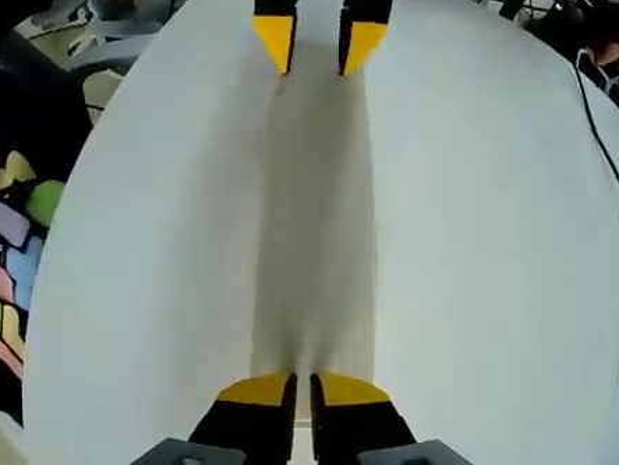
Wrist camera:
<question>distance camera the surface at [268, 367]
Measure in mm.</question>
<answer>115 mm</answer>
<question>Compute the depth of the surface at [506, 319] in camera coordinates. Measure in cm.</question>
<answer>16.4 cm</answer>
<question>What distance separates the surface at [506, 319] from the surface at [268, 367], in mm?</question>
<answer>163 mm</answer>
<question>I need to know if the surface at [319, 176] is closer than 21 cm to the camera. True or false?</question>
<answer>true</answer>
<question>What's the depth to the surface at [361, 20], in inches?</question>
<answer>5.0 in</answer>
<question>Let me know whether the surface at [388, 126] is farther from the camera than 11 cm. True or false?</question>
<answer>true</answer>
